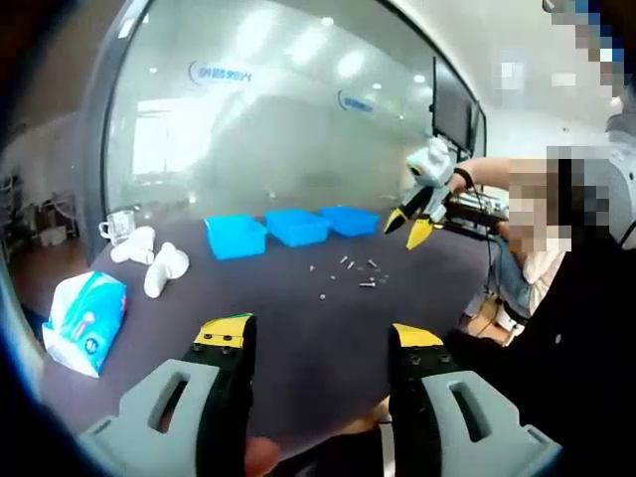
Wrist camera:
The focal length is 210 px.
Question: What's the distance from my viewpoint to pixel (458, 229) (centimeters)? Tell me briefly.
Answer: Pixel (458, 229) appears at a camera distance of 73.9 centimeters.

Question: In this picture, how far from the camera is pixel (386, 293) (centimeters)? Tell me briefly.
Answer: The distance between the lens and pixel (386, 293) is 32.0 centimeters.

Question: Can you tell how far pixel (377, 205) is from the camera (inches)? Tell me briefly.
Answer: Pixel (377, 205) is at a depth of 46.5 inches.

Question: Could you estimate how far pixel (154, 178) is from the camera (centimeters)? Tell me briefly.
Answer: From the viewpoint of this photo, pixel (154, 178) is 50.3 centimeters away.

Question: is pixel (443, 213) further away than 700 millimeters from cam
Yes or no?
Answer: No

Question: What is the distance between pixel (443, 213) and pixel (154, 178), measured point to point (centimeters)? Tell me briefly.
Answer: distance from pixel (443, 213) to pixel (154, 178) is roughly 79.2 centimeters

